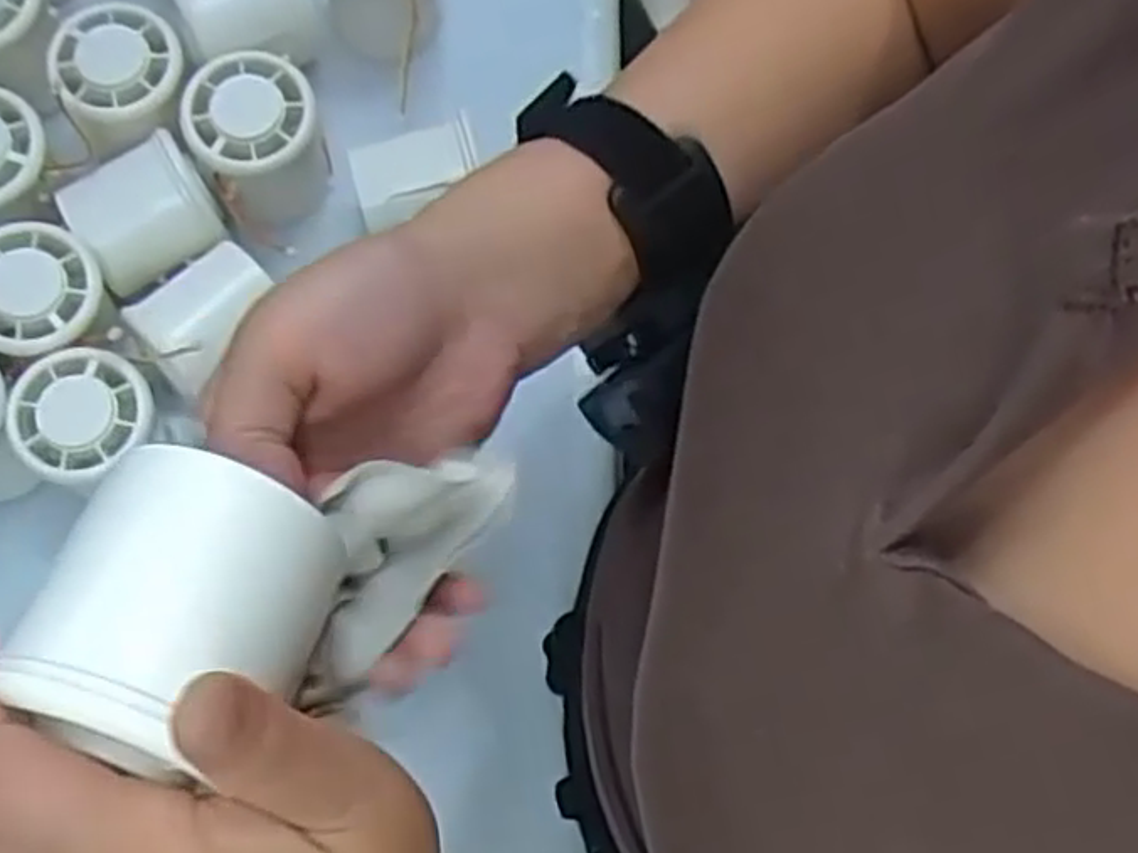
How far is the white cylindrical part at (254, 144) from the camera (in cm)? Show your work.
Endpoints: (255, 51), (255, 235)
Actual size: about 8.1 cm
Apparent size = 235 - 51 = 184 px
Focal length: about 1090 px
Distance = focal length * actual size / apparent size = 1090 * 8.1 / 184 = 48.0 cm
